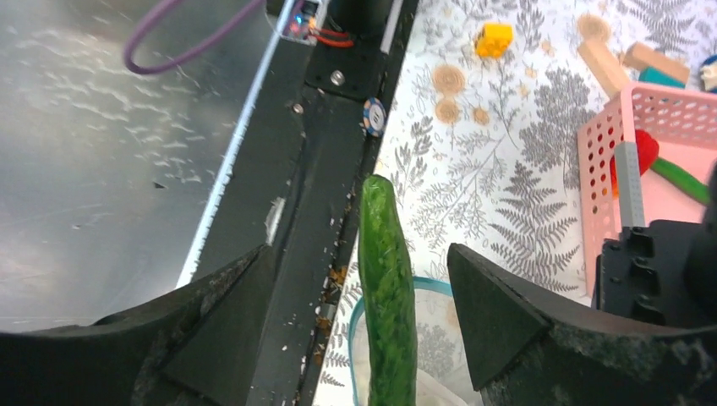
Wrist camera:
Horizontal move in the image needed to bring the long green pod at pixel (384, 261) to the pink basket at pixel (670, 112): right.
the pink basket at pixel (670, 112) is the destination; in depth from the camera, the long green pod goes farther
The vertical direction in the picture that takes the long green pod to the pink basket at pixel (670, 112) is up.
